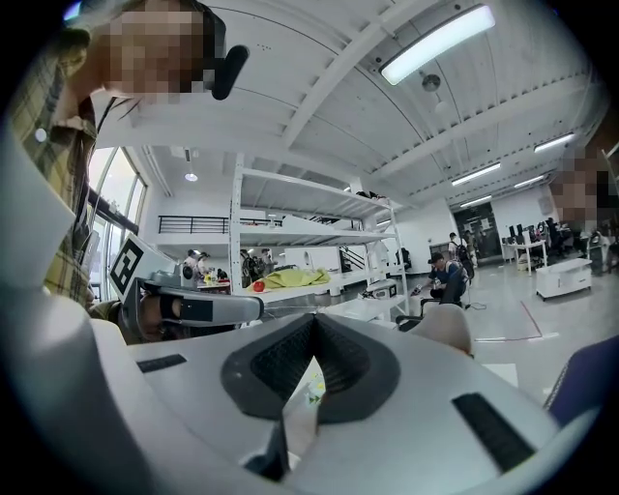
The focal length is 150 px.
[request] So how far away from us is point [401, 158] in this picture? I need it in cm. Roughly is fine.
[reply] 242 centimeters.
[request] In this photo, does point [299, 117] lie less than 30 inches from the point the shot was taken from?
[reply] No.
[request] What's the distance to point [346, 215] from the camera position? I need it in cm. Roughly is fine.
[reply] 232 centimeters.
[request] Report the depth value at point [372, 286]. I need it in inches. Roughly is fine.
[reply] 77 inches.
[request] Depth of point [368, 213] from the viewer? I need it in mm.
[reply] 2237 millimeters.
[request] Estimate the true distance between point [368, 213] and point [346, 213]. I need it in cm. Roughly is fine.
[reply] 36 centimeters.
